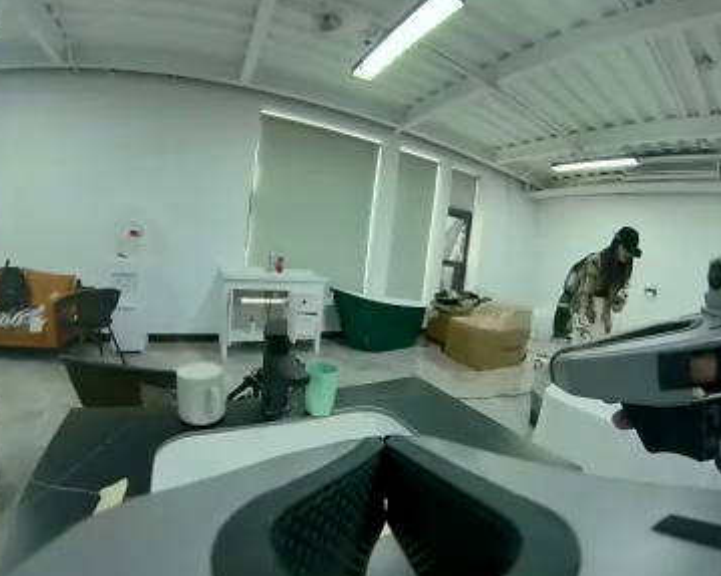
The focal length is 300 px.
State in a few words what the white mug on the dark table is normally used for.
Holding drinks
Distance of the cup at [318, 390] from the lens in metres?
0.56 metres.
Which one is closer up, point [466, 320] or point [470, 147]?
Point [466, 320].
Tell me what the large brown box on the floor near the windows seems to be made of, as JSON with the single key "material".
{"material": "cardboard"}
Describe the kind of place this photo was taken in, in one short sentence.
It is a large indoor room with white walls, a ribbed ceiling and assorted furniture.
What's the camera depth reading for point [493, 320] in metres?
3.13 metres.
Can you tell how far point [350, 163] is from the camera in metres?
3.61 metres.
